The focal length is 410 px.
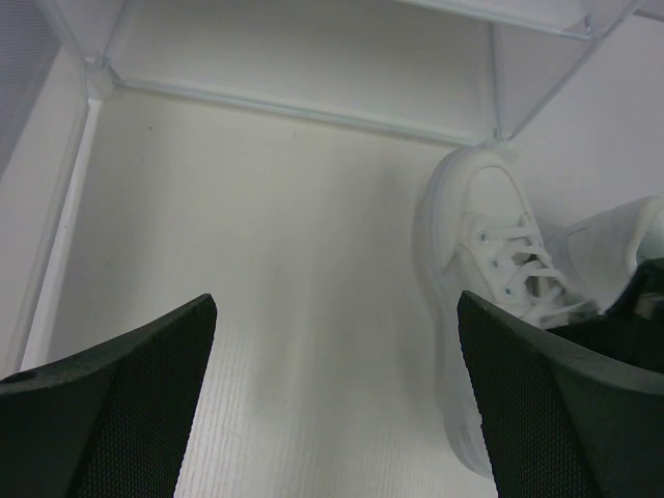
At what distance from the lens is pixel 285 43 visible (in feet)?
1.394

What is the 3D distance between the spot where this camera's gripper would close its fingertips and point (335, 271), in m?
0.221

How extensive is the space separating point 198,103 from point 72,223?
16.2cm

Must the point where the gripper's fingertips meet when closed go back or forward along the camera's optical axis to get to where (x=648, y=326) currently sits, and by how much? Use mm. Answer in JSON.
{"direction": "forward", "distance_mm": 33}

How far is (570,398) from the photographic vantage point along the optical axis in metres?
0.076

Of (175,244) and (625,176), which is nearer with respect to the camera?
(175,244)

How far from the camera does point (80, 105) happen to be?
379 mm

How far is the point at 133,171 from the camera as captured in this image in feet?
1.218

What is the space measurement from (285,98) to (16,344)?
0.315m

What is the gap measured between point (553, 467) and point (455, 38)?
19.17 inches

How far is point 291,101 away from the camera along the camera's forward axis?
1.328 ft

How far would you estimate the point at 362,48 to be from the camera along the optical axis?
43.8 cm

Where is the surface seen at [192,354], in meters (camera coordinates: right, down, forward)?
(-0.045, 0.032, 0.125)

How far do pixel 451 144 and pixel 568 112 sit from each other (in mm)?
161

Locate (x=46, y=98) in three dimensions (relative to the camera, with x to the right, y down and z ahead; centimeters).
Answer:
(-27.2, -14.3, 37.5)

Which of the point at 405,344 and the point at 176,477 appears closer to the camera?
the point at 176,477

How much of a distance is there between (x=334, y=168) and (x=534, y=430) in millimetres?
338

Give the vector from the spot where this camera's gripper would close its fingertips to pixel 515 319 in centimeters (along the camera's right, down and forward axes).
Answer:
(5.2, 0.1, -3.5)

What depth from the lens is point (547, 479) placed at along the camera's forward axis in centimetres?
8.5

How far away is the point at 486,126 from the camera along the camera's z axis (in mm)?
428

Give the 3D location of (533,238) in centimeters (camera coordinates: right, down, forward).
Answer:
(14.2, -0.9, 29.2)

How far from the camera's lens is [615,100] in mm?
485

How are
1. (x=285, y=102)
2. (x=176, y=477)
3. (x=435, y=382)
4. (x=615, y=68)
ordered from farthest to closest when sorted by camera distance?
(x=615, y=68) → (x=285, y=102) → (x=435, y=382) → (x=176, y=477)

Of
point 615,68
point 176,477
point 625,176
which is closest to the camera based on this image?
point 176,477

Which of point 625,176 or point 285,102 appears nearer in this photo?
point 285,102

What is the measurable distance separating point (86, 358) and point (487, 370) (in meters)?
0.103

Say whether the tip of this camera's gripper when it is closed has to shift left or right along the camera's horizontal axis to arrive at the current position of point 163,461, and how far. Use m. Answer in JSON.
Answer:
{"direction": "left", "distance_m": 0.044}
